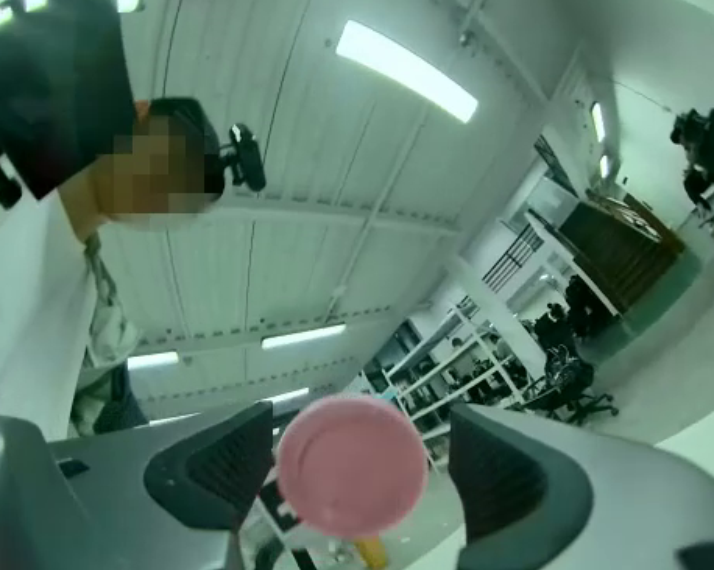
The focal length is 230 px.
### Work out how far the spot at [518, 153] is from the camera's viewpoint. Tell me briefly.
Looks like 238 cm.

### Work out how far the spot at [329, 363] is from the camera's viewpoint. Tell me briefly.
Looks like 497 cm.

### Work out how far the spot at [326, 154] is from the camera's viewpoint. Tell me briefly.
Looks like 175 cm.

### Work out how far the spot at [399, 285] is from the camera's viewpoint. Tell me briefly.
Looks like 377 cm.

### Work out how far the spot at [429, 123] is from the camera's viewpoint. Tell me briefly.
Looks like 188 cm.

### Work out how far the spot at [494, 369] is from the camera's viewpoint. Tell me briefly.
Looks like 226 cm.

